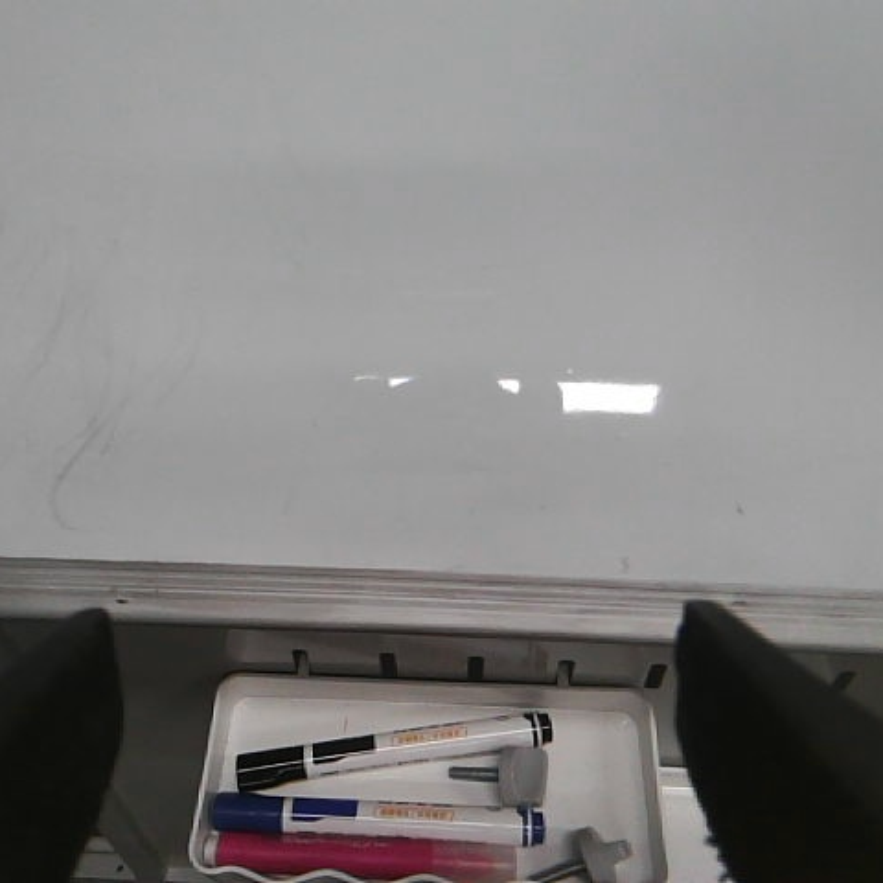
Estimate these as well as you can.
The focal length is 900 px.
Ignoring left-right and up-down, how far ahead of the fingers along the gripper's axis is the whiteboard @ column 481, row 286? 17.1 cm.
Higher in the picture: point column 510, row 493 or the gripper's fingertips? Point column 510, row 493.
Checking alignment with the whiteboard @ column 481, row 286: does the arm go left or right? Right.
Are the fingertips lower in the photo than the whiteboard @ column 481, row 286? Yes.
